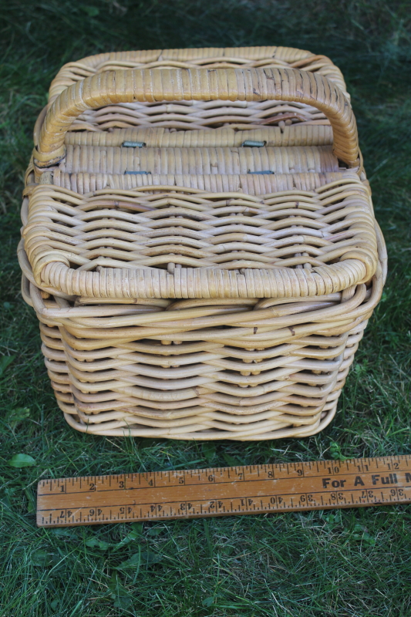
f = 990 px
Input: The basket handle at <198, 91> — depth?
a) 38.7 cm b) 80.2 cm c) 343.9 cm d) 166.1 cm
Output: b) 80.2 cm
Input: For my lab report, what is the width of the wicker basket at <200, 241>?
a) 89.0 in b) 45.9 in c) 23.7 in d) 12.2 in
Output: d) 12.2 in
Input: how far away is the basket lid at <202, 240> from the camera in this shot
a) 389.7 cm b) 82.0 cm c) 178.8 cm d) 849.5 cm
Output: b) 82.0 cm
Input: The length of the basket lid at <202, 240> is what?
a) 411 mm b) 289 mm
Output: b) 289 mm
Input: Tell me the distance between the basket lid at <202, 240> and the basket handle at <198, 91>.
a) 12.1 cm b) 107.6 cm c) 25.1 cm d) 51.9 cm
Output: a) 12.1 cm
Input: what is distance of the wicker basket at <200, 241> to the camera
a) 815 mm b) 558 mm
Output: a) 815 mm
